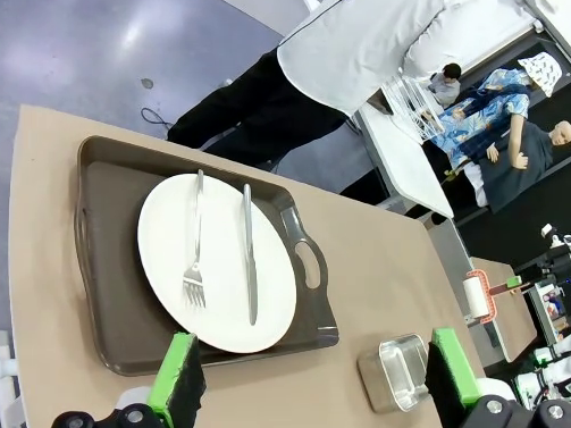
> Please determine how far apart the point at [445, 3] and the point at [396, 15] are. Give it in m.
0.12
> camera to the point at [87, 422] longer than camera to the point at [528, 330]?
No
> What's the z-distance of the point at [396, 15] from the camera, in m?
0.91
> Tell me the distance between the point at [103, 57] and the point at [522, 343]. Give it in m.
2.66
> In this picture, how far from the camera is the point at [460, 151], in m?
2.03
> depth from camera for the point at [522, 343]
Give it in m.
2.06
